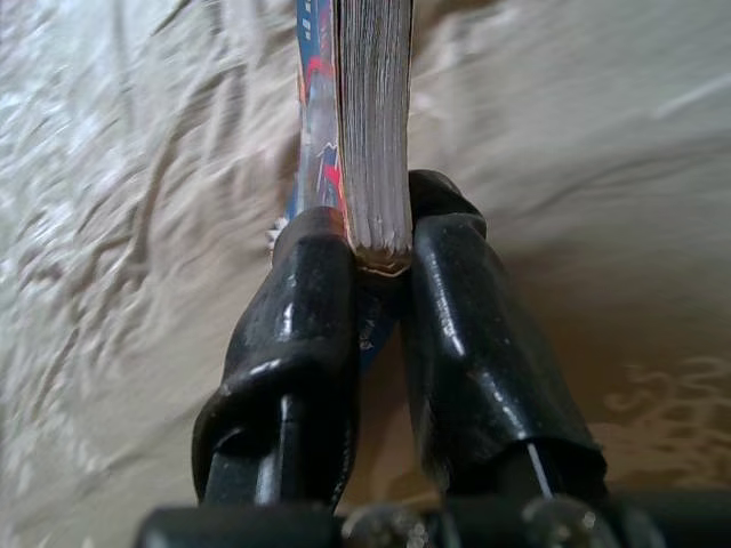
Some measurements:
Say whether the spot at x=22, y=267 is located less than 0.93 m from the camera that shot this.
Yes
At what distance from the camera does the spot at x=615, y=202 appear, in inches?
The spot at x=615, y=202 appears at a camera distance of 7.4 in.
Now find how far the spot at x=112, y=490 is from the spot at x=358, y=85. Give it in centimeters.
Measured in 3D, the distance from the spot at x=358, y=85 to the spot at x=112, y=490 is 41.1 cm.
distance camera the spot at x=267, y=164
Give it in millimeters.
The distance between the lens and the spot at x=267, y=164 is 329 mm.
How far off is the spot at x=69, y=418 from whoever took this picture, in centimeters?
Seen from the camera, the spot at x=69, y=418 lies at a depth of 42.7 cm.
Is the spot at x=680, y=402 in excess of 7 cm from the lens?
Yes
